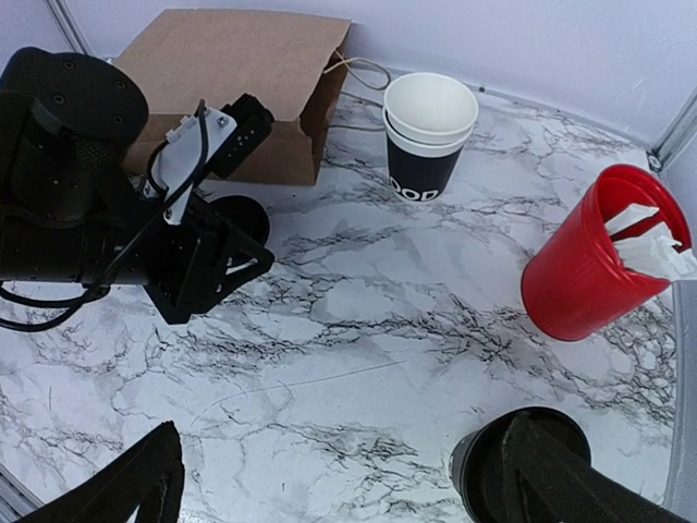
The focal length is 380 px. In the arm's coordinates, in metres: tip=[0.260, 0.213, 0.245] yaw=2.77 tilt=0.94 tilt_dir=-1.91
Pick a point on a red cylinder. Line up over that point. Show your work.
Red cylinder: pixel (577, 286)
Where the gripper would land: (355, 443)
Offset right in the image ≈ 0.184 m
Offset up in the image ≈ 0.103 m
Image right, in the arm's axes = (cos(yaw), sin(yaw)) = (cos(2.77), sin(2.77)) = (-0.932, 0.363)
Image up, in the arm's axes = (-sin(yaw), cos(yaw)) = (-0.363, -0.932)
Move = offset right × image right + offset up × image up = 0.184 × (-0.932, 0.363) + 0.103 × (-0.363, -0.932) = (-0.209, -0.029) m
Target = tip + move = (0.260, 0.213) + (-0.209, -0.029) = (0.051, 0.184) m
Length of the move = √((-0.209)² + (-0.029)²) = 0.211 m
Lined up already (within 0.02 m)? 0.211 ≥ 0.02, so no
